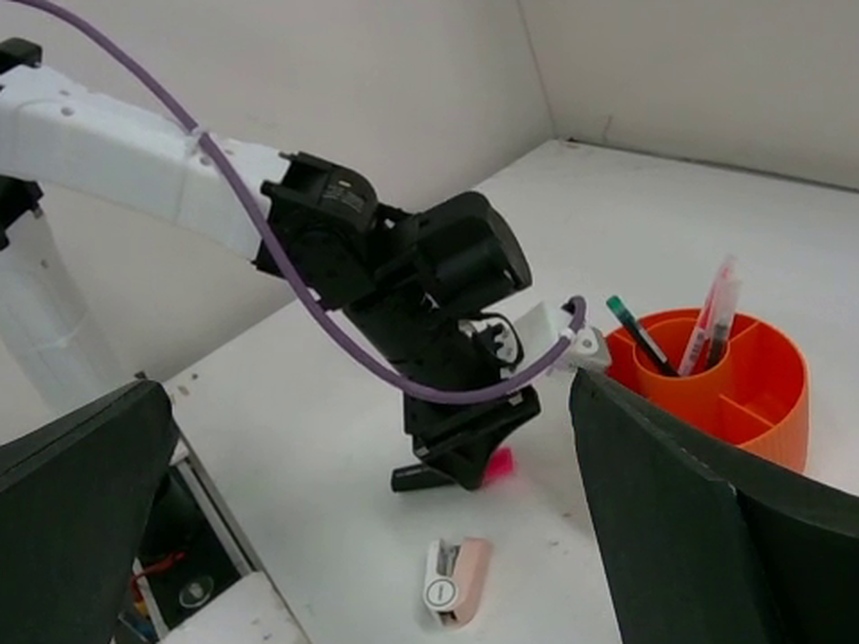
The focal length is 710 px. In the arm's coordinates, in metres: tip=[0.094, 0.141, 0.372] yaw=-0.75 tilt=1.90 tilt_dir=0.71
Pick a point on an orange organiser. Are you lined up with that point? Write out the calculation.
Orange organiser: at (750, 400)
Spot straight below the gripper: below the picture
Error right in the picture ≈ 0.170 m
Error up in the picture ≈ 0.264 m
Picture right, in the arm's axes = (cos(yaw), sin(yaw)) = (cos(-0.75), sin(-0.75)) = (0.732, -0.682)
Picture up, in the arm's axes = (-sin(yaw), cos(yaw)) = (0.682, 0.732)
Move = error right * picture right + error up * picture up = 0.170 * (0.732, -0.682) + 0.264 * (0.682, 0.732) = (0.304, 0.077) m
New position = tip + move = (0.094, 0.141) + (0.304, 0.077) = (0.398, 0.218) m
Distance to move = sqrt(0.304^2 + 0.077^2) = 0.314 m
Lined up (within 0.02 m)? 0.314 >= 0.02, so no
